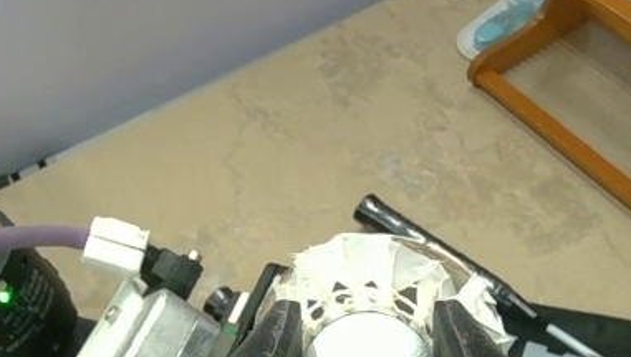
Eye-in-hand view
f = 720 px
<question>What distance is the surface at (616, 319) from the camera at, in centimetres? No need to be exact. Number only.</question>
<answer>58</answer>
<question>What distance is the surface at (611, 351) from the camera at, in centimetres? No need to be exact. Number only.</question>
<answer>56</answer>
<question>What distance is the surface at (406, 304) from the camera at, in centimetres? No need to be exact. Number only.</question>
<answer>16</answer>
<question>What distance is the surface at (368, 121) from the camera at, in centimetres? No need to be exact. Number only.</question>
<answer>76</answer>
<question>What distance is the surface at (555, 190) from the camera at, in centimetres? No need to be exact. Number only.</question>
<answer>68</answer>
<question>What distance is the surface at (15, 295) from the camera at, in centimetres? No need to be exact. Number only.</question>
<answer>27</answer>
